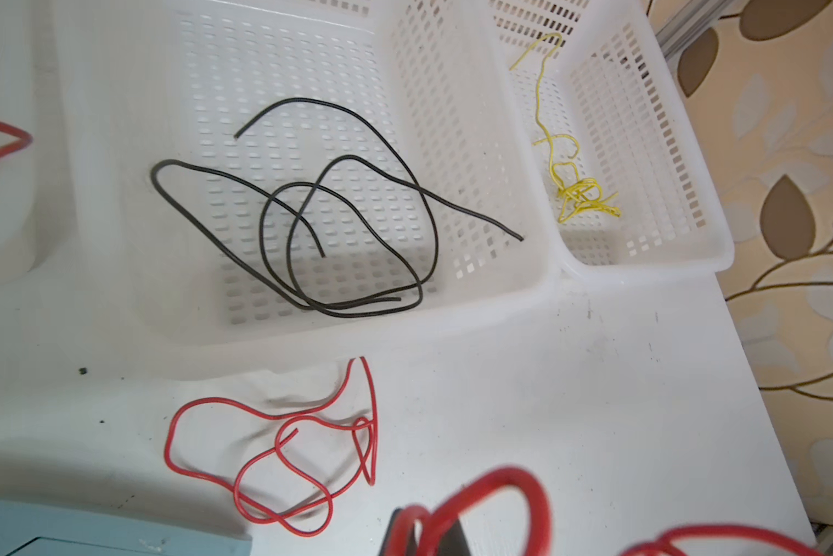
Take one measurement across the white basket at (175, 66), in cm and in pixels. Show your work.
Physical size ≈ 25.8 cm
Edge pixels: (76, 191), (516, 139)
Apparent size = √((516 - 76)² + (191 - 139)²) = 443 px
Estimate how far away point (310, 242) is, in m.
0.296
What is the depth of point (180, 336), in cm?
16.4
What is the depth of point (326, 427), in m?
0.271
